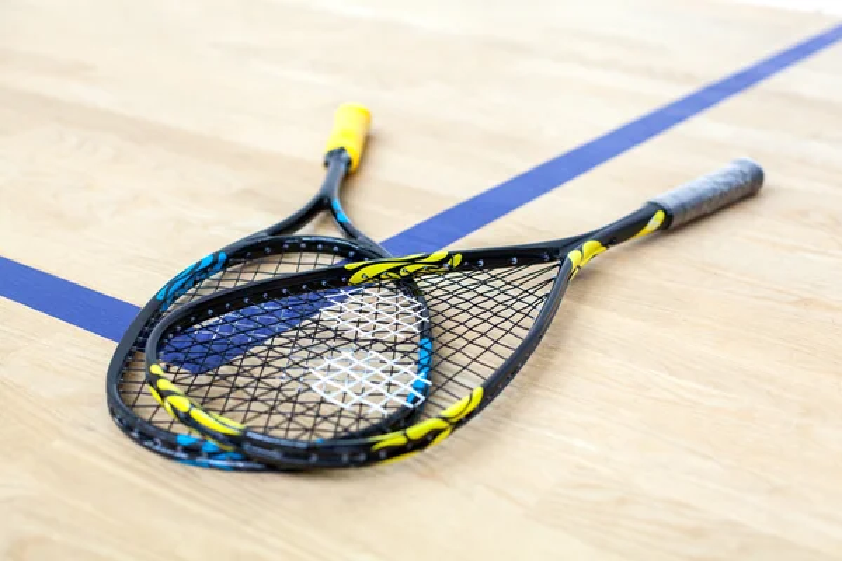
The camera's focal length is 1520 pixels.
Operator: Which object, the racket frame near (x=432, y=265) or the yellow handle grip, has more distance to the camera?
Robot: The yellow handle grip
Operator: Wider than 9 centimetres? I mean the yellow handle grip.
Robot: No
